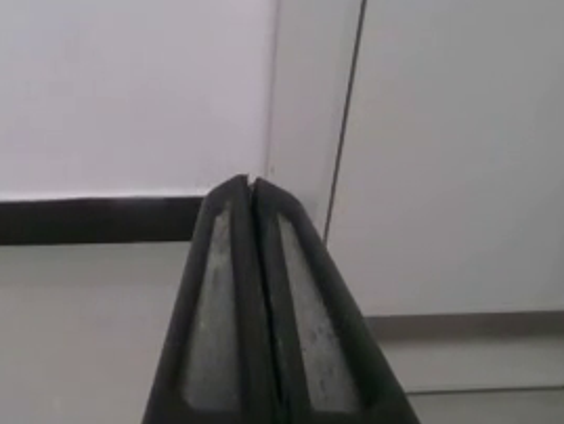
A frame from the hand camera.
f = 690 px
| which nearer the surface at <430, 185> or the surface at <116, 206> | the surface at <430, 185> |
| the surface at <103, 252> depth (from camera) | 93 centimeters |
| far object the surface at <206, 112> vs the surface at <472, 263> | the surface at <206, 112> |
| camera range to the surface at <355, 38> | 52 centimeters |
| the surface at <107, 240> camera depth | 94 centimeters |
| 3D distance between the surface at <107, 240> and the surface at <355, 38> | 54 centimeters |
